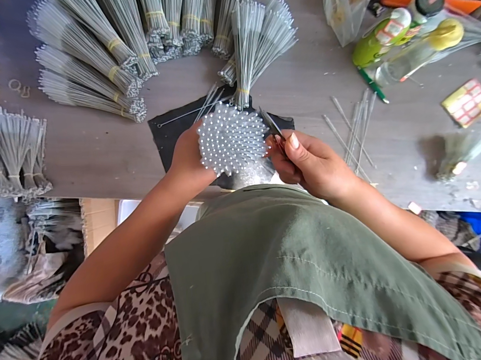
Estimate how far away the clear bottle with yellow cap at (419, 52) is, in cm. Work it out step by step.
Endpoints: (376, 83), (461, 24)
Physical size ≈ 24.6 cm
Apparent size = √((461 − 376)² + (83 − 24)²) = 103 px
Focal length ≈ 220 px
Depth = focal length × physical size ÷ apparent size = 220 × 24.6 ÷ 103 = 52.5 cm
